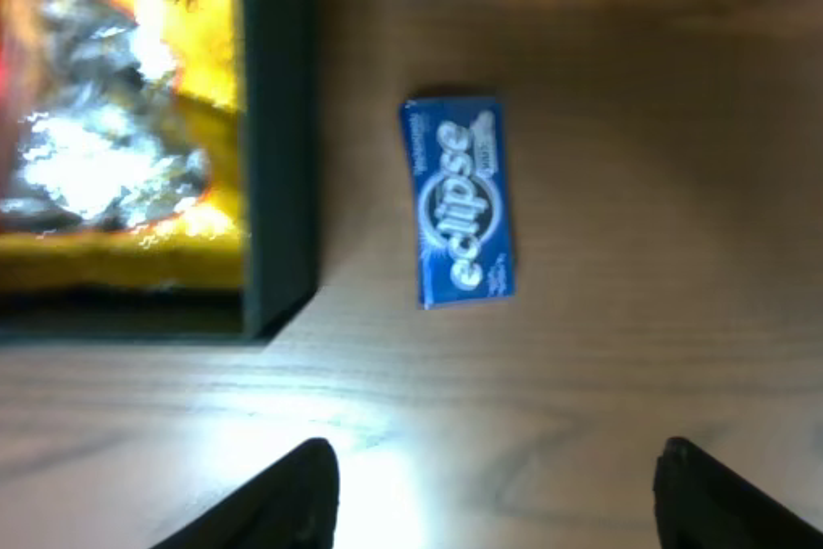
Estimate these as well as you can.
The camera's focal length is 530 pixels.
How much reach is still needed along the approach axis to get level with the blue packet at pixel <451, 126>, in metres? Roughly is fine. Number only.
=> 0.13
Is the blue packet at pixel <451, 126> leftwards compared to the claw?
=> yes
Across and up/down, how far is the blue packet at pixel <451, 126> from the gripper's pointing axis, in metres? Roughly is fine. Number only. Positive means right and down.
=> (-0.02, -0.05)
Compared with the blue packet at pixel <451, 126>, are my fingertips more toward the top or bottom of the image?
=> bottom
